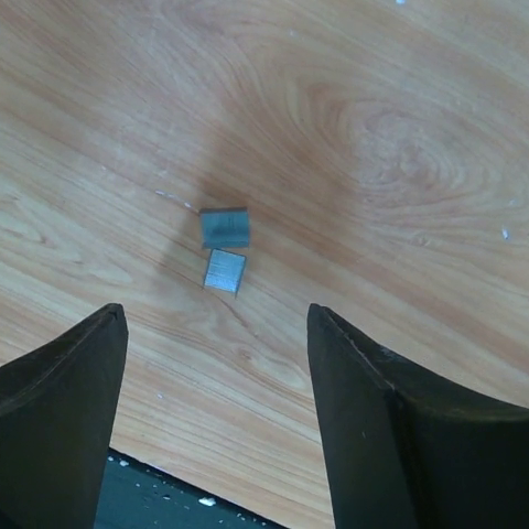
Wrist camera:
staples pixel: <225, 228>
